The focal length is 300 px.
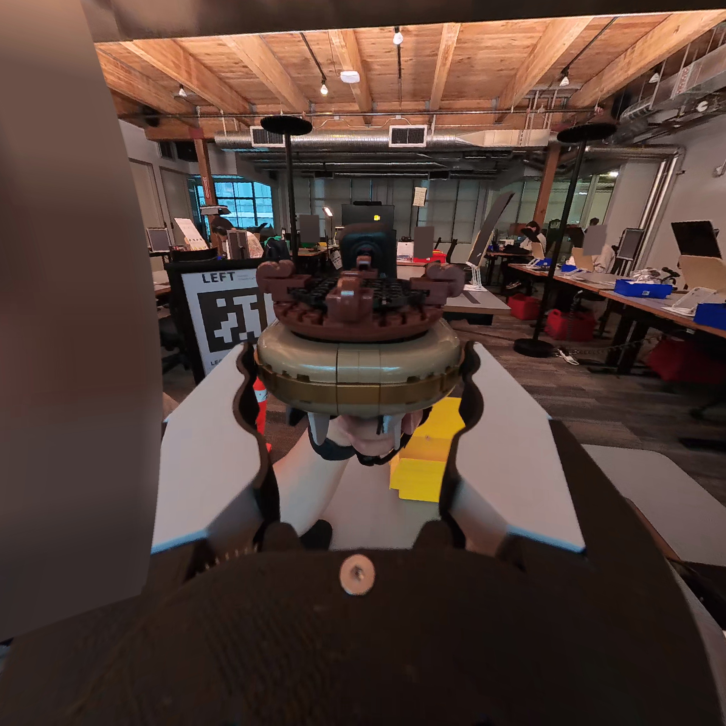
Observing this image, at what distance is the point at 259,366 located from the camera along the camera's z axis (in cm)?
13.0

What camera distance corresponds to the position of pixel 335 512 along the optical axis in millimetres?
515

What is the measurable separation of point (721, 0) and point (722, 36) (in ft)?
9.826

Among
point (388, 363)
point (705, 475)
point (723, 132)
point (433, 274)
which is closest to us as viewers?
point (388, 363)

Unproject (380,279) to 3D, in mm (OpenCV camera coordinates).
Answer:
(9, -44, 161)

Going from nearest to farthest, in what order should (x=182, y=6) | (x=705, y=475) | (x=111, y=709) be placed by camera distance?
(x=111, y=709) < (x=705, y=475) < (x=182, y=6)

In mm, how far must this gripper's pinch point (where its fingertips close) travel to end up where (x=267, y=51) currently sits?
6141

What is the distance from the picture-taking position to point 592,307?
4032mm

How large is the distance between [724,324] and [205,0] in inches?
148.65

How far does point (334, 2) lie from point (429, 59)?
11.388 feet

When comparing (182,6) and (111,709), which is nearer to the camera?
(111,709)

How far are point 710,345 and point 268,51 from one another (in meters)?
5.959

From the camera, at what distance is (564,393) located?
2.410 m

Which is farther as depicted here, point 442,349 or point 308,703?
point 442,349

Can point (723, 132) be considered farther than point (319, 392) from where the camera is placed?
Yes

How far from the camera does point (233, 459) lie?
2.94 inches

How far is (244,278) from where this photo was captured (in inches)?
29.09

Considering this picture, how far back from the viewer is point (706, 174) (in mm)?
4853

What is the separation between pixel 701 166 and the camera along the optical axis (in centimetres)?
492.2

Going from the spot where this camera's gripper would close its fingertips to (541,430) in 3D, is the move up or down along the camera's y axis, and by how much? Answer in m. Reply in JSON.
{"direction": "down", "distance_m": 0.032}

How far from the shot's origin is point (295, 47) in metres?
4.249

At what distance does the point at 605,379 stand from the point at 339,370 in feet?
10.877

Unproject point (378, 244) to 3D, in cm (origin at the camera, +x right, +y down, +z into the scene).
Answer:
(1.2, -9.2, 23.8)

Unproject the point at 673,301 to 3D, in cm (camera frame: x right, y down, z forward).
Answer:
(228.0, -45.2, 223.8)

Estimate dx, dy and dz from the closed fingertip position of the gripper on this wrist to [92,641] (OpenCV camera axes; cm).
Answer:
(-4.0, 5.6, -10.7)

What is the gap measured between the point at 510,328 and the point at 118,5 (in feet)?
15.102

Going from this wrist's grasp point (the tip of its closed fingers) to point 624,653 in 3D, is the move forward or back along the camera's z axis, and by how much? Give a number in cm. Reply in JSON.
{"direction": "back", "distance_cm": 10.8}
